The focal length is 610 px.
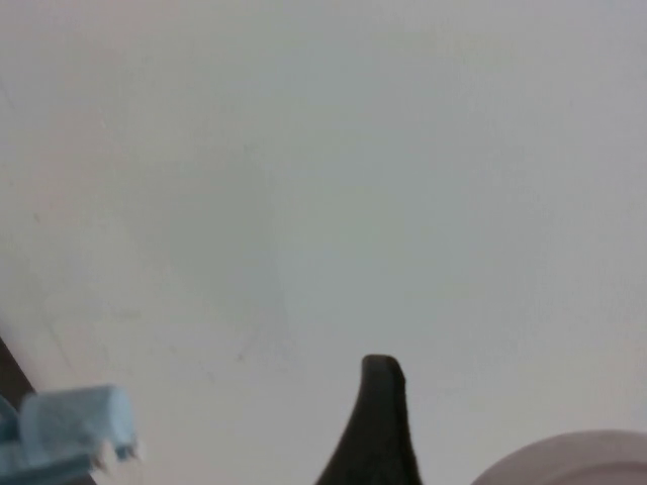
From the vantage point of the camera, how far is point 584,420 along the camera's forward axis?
0.840 meters

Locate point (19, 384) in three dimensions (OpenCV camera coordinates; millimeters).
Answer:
(-343, 153, 696)

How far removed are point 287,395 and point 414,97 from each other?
0.392 metres

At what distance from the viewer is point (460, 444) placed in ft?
2.742

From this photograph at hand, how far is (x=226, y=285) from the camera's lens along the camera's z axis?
0.686 meters

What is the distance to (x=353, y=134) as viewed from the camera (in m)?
0.619

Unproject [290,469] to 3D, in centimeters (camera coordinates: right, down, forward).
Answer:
(-4.7, 29.4, 82.3)

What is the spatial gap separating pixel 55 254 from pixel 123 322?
0.107m

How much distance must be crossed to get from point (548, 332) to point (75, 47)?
611mm

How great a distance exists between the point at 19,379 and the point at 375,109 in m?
0.494

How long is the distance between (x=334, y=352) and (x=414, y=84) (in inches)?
12.93

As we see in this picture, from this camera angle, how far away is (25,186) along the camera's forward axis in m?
0.611

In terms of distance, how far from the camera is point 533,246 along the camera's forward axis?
0.704 meters

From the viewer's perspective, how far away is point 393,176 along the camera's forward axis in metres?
0.645

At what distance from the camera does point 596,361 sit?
79.3cm

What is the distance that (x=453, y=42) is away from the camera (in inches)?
23.14

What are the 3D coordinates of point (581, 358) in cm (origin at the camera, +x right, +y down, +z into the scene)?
(32.5, 14.0, 78.8)

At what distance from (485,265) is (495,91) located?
20.0cm
